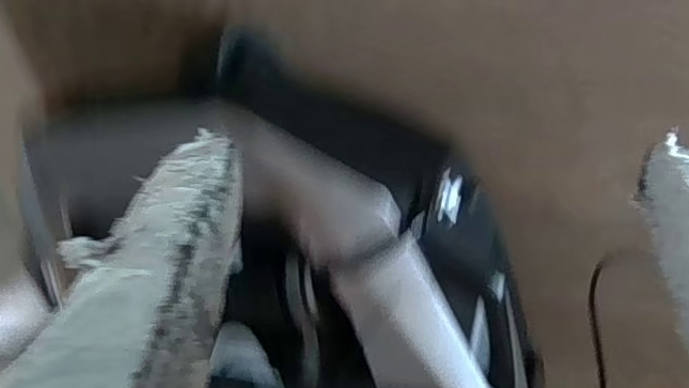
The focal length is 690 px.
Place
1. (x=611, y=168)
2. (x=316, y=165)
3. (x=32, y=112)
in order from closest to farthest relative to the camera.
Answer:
(x=316, y=165)
(x=611, y=168)
(x=32, y=112)

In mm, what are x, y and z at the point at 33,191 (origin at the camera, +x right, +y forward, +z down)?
(-307, 695, -2)

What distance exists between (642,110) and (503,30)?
167 mm

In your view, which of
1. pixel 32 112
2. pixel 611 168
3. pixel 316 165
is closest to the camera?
pixel 316 165

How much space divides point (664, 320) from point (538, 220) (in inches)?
8.36

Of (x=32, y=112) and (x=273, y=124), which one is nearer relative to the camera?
(x=273, y=124)

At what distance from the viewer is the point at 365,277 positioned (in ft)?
2.050

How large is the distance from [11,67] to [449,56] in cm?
63.5

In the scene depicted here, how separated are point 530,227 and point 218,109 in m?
0.424

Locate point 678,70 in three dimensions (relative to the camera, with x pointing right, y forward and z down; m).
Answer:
(0.330, 0.654, -0.122)

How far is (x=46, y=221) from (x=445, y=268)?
41.9 cm

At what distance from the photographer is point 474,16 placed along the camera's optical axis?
0.700m

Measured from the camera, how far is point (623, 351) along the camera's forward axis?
895 mm

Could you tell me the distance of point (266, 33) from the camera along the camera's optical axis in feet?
2.638

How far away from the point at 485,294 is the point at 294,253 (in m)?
0.208

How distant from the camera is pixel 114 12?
865 millimetres

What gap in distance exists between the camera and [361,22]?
2.460 feet

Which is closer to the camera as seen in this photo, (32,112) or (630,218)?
(630,218)

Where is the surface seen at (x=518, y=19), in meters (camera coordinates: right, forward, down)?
(0.178, 0.685, -0.177)

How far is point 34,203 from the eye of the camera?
0.709 meters

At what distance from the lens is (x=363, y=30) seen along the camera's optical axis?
0.756 m

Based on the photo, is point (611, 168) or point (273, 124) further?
point (611, 168)

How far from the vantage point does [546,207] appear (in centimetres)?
80.3
